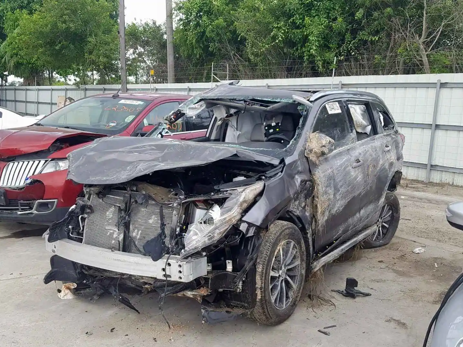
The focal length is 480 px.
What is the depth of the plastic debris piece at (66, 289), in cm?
437.5
